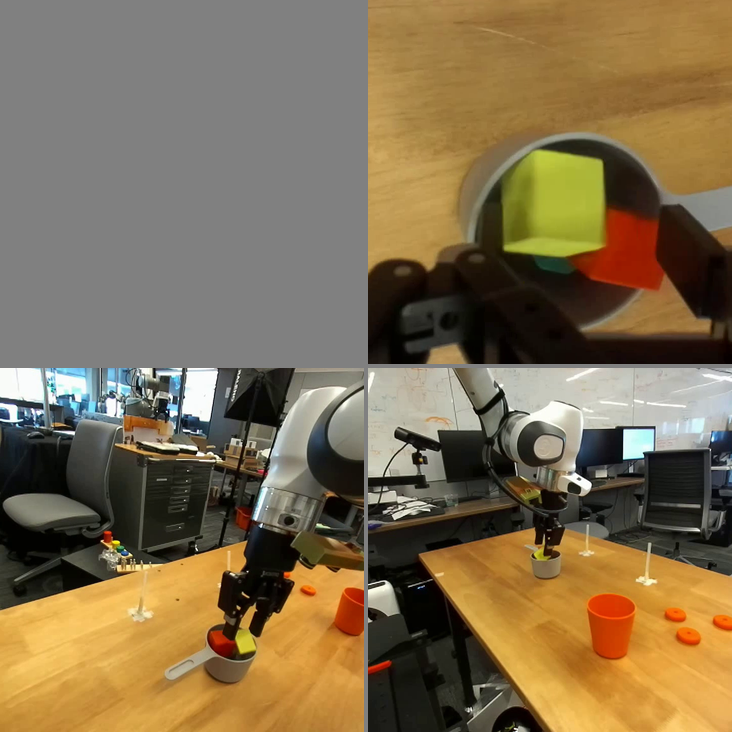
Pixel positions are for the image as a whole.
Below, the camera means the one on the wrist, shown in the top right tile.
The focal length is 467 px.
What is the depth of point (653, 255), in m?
0.181
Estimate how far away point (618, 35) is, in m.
0.240
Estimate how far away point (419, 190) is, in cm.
23.1
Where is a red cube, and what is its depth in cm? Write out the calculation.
Pixel: (627, 250)
Endpoints: (612, 284), (627, 211)
Apparent size = √((627 − 612)² + (284 − 211)²) = 75 px
Real size ≈ 3.0 cm
Distance from the camera = focal length × real size ÷ apparent size = 467 × 3.0 ÷ 75 = 18.7 cm
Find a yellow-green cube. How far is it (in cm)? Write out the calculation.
Pixel: (560, 203)
Endpoints: (551, 151), (554, 258)
Apparent size = √((554 − 551)² + (258 − 151)²) = 107 px
Real size ≈ 4.1 cm
Distance from the camera = focal length × real size ÷ apparent size = 467 × 4.1 ÷ 107 = 17.9 cm
